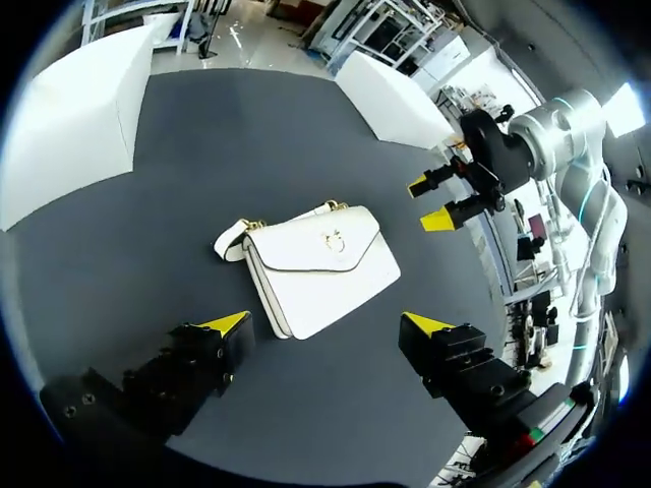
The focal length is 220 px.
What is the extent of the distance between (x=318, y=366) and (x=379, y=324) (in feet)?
0.437

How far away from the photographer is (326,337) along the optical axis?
290 millimetres

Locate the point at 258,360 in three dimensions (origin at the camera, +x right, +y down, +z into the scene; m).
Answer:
(-0.083, 0.149, 0.233)

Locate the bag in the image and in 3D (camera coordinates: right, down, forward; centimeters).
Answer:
(320, 266), at (-0.5, 2.9, 25.4)

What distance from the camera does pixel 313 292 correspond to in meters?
0.240

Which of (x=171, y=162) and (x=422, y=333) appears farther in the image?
(x=171, y=162)

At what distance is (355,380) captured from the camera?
28.6 centimetres

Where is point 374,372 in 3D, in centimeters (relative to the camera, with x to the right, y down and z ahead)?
(8.3, 21.8, 30.7)

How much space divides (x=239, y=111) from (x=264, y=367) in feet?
1.489

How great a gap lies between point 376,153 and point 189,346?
0.581 m

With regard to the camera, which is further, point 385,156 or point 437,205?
point 437,205

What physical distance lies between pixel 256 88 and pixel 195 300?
480 mm

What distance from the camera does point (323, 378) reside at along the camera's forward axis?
0.264m

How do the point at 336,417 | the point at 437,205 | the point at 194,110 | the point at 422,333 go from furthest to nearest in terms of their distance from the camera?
1. the point at 437,205
2. the point at 194,110
3. the point at 336,417
4. the point at 422,333

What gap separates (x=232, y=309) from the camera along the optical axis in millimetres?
241

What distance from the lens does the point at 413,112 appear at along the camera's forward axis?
46.5 cm

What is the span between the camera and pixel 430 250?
0.503 meters

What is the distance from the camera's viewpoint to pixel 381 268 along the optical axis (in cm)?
31.1
